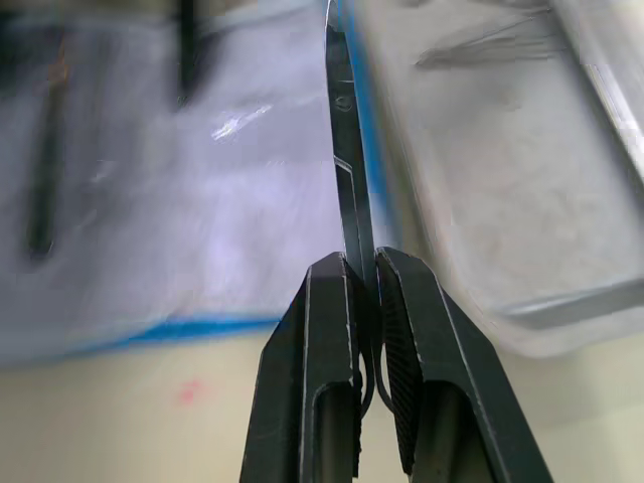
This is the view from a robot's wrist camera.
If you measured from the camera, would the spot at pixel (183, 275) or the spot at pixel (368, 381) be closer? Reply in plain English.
Of the spot at pixel (368, 381) and the spot at pixel (183, 275), the one nearer the lens is the spot at pixel (368, 381).
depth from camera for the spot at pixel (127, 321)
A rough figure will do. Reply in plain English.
The spot at pixel (127, 321) lies at roughly 161 mm from the camera.
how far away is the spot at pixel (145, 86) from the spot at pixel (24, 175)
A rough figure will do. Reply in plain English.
The estimated distance from the spot at pixel (145, 86) to the spot at pixel (24, 175) is 69 mm.
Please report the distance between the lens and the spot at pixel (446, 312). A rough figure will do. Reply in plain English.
The distance from the camera to the spot at pixel (446, 312) comes out to 69 mm.
